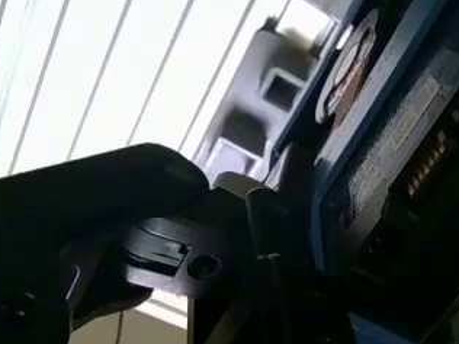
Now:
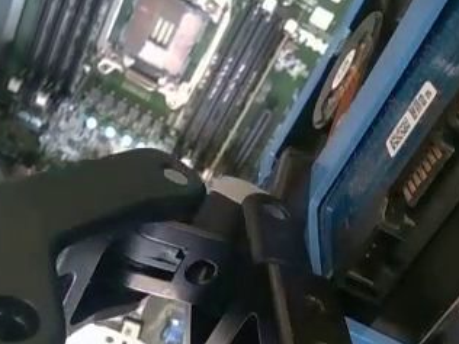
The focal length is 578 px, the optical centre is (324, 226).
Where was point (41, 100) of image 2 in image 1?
out of view
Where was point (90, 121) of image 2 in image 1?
out of view
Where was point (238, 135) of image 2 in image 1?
out of view
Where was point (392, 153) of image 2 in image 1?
moved
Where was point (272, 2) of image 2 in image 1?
out of view
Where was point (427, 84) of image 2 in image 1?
moved
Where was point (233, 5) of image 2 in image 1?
out of view
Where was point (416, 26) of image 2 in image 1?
moved
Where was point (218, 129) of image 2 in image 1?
out of view
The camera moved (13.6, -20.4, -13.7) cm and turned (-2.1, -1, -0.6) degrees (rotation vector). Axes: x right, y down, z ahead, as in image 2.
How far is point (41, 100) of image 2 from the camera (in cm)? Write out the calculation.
Match in image 1: out of view, so can't triangulate
Depth ≈ 45.4 cm
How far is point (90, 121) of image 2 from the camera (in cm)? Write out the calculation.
Match in image 1: out of view, so can't triangulate
Depth ≈ 46.9 cm
